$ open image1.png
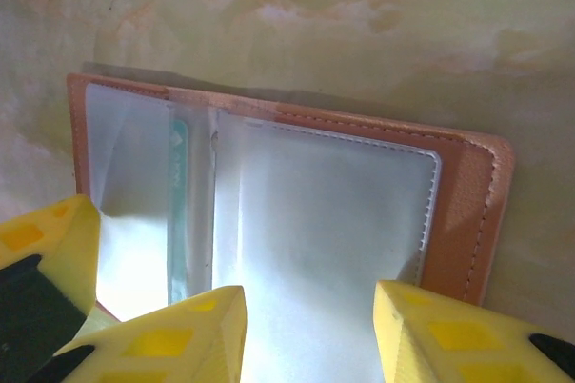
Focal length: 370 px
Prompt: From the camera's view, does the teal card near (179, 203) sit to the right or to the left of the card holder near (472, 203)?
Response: left

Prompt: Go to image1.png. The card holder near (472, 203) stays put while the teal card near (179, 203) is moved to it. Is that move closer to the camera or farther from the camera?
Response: closer

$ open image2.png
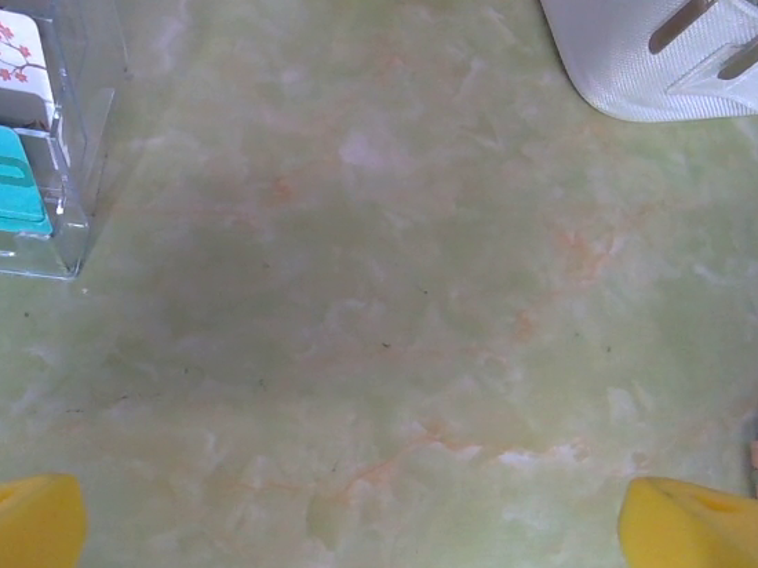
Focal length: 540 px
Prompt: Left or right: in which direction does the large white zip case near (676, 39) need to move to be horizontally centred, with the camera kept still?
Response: left

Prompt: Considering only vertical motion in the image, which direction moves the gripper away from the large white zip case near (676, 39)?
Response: down

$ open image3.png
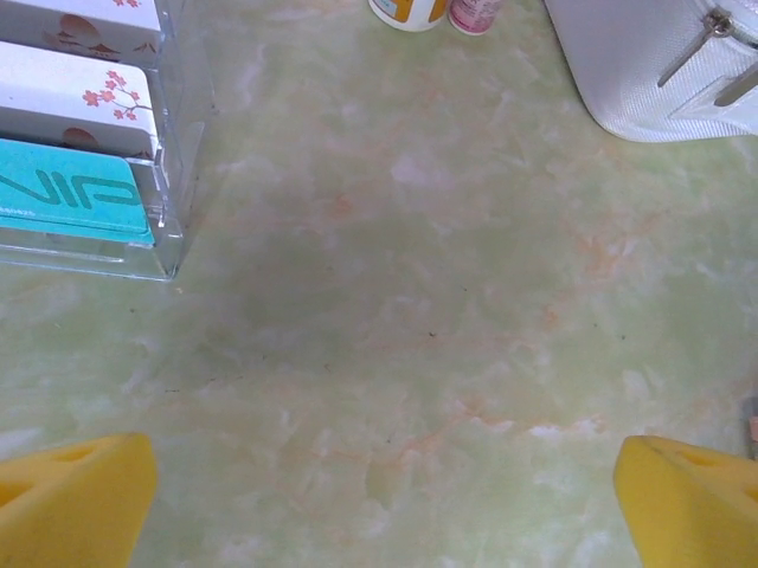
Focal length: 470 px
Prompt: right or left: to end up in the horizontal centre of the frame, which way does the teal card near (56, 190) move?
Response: right

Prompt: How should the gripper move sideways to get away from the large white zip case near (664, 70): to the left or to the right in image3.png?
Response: left

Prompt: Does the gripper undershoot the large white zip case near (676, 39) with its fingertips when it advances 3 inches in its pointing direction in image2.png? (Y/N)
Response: Y

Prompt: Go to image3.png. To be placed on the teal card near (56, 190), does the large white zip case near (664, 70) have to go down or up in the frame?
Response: down

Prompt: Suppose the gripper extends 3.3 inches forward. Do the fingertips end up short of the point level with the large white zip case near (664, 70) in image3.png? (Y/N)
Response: Y

